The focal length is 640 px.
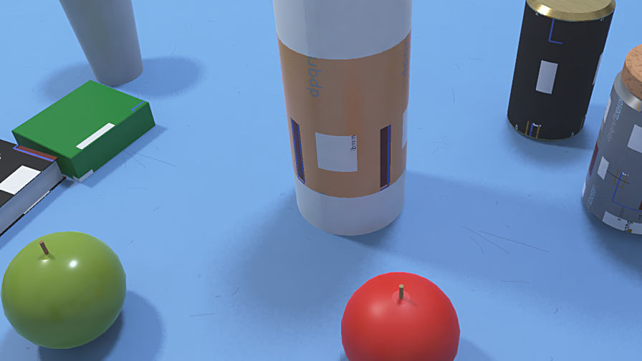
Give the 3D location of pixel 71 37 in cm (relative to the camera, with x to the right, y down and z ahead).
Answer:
(-29.3, -16.7, 74.6)

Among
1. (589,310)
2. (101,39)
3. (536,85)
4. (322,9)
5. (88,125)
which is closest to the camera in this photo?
(322,9)

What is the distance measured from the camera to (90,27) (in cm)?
61.1

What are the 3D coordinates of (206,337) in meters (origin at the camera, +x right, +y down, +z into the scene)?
(-0.076, 0.105, 0.426)

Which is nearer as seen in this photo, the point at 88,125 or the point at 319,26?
the point at 319,26

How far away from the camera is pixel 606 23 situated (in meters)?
0.482

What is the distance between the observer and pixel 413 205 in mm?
506

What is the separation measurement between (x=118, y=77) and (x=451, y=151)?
0.348 m

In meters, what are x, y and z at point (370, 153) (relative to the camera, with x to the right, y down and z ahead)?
(0.034, -0.018, 0.434)

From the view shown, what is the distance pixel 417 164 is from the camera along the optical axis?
1.779 feet

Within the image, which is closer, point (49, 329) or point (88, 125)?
point (49, 329)

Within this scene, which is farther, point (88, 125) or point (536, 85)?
point (88, 125)

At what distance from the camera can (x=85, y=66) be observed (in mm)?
696

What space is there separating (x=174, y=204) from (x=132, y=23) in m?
0.222

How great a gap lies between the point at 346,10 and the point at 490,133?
253 millimetres

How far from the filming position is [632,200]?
1.460 ft

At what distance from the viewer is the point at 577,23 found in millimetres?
474

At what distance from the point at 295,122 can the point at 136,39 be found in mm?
296

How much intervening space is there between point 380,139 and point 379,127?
1.0 centimetres

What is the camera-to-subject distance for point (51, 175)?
543 mm

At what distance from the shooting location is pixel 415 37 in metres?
0.698

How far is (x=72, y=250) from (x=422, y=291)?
8.55 inches

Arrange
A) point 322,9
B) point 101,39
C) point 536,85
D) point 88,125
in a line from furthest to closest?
1. point 101,39
2. point 88,125
3. point 536,85
4. point 322,9
